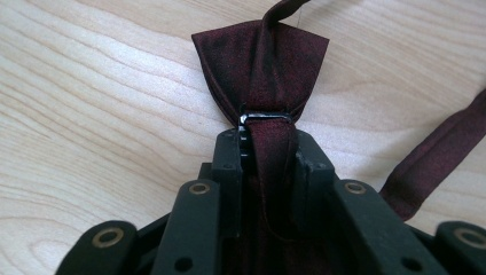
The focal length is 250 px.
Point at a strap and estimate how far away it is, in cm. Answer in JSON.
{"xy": [434, 155], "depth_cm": 9.5}
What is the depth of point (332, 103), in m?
0.117
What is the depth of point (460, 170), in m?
0.108
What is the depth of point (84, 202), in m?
0.110
